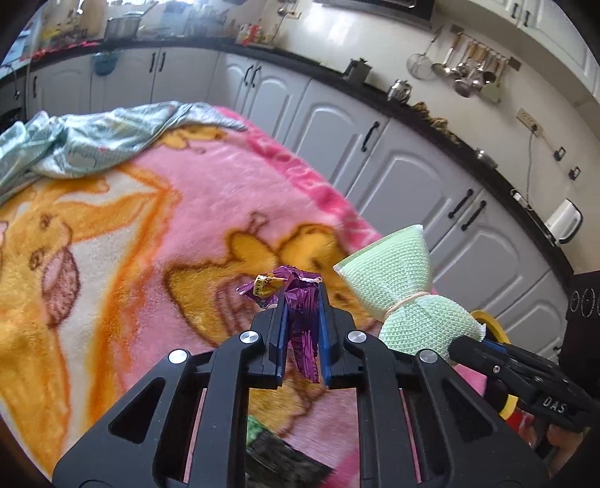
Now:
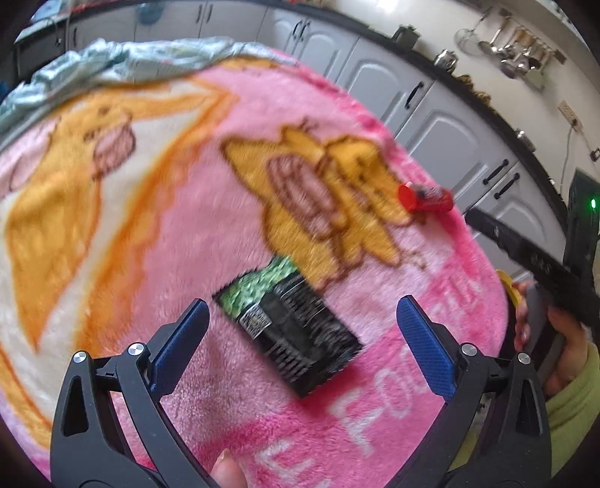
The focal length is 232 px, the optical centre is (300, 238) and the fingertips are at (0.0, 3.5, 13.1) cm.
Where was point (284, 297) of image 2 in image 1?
[254, 454]
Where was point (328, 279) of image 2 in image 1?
[294, 416]
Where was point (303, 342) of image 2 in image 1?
[278, 484]
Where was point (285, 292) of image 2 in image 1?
[255, 449]
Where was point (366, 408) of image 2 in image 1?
out of view
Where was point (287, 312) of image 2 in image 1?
[260, 464]
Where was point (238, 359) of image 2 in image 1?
out of view
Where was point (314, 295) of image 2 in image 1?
[280, 444]
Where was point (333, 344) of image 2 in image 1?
[306, 475]
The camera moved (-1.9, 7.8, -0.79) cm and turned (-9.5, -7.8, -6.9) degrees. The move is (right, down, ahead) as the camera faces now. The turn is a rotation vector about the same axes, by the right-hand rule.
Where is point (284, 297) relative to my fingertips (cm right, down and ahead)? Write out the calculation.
Same point in image 1: (254, 454)
Lens distortion: too large to triangulate
Estimated depth ≈ 12.3 cm
Right of the camera = (x − centre x) × depth / focal length = (284 − 300) × 12.3 / 232 = -0.8 cm
Down from the camera = (y − centre y) × depth / focal length = (297 − 238) × 12.3 / 232 = 3.1 cm
Offset = (right, down, depth) − fingertips = (-0.8, 3.1, 12.3) − (0.0, 3.5, 13.1) = (-0.8, -0.4, -0.8) cm
Between the fingers? yes
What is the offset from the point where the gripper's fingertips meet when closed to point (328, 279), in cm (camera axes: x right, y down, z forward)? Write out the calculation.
Same point in image 1: (294, 416)
Lens distortion: too large to triangulate
Estimated depth ≈ 15.9 cm
Right of the camera = (x − centre x) × depth / focal length = (328 − 300) × 15.9 / 232 = 1.9 cm
Down from the camera = (y − centre y) × depth / focal length = (279 − 238) × 15.9 / 232 = 2.8 cm
Offset = (right, down, depth) − fingertips = (1.9, 2.8, 15.9) − (0.0, 3.5, 13.1) = (1.9, -0.7, 2.8) cm
Between the fingers? no
